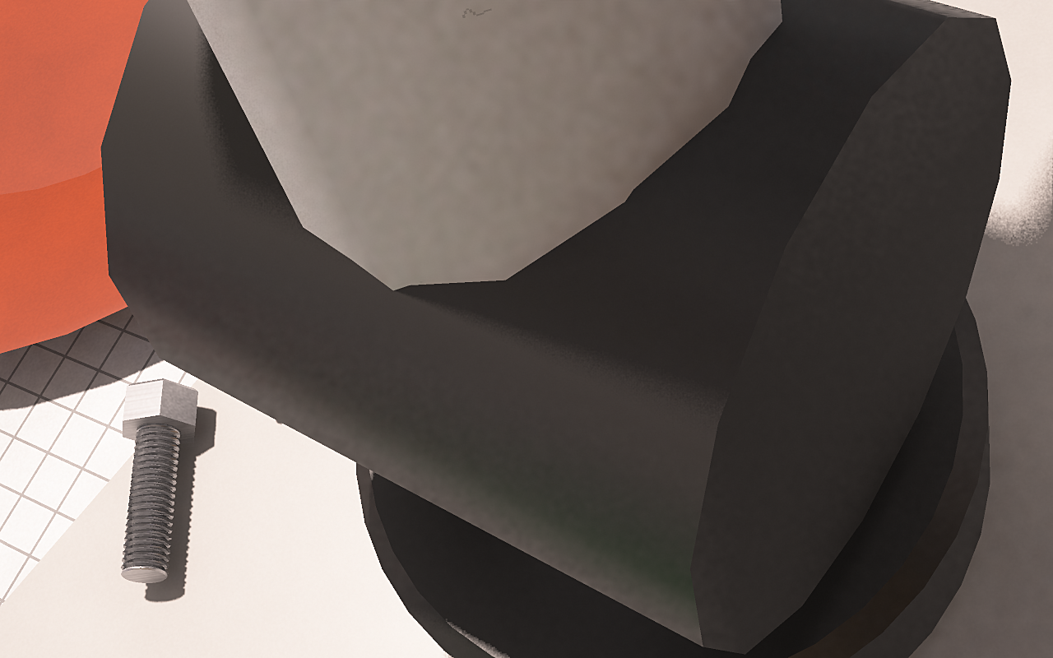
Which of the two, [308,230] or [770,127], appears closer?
[770,127]

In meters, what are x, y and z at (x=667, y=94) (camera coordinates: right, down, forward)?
(0.015, -0.025, 0.154)

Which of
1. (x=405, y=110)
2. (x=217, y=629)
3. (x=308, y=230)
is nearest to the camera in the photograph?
(x=405, y=110)

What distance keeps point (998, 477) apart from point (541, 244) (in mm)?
146

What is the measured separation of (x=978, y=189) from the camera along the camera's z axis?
21.0 centimetres

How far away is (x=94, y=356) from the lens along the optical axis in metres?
0.350

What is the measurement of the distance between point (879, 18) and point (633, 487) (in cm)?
6.1

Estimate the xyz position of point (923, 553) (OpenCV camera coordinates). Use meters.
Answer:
(0.065, 0.037, 0.238)

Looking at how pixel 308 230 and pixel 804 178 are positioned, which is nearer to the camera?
pixel 804 178

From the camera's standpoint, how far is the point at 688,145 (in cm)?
16.1

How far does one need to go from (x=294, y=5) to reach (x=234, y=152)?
53mm

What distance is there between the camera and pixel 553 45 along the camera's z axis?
0.463 ft

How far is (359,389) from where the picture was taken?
7.34 inches

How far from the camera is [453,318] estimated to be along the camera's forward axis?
0.172 meters

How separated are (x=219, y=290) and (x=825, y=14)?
0.283 feet

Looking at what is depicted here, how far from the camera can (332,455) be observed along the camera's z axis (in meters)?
0.318

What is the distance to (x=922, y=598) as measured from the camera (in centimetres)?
24.2

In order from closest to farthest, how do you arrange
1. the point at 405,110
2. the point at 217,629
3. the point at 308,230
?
the point at 405,110
the point at 308,230
the point at 217,629

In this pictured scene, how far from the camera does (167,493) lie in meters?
0.316

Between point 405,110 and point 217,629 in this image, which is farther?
point 217,629

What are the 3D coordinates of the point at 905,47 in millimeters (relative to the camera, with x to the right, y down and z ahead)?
(43, -32, 164)

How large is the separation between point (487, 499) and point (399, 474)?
0.018 meters

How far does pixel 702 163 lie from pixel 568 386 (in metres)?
0.029
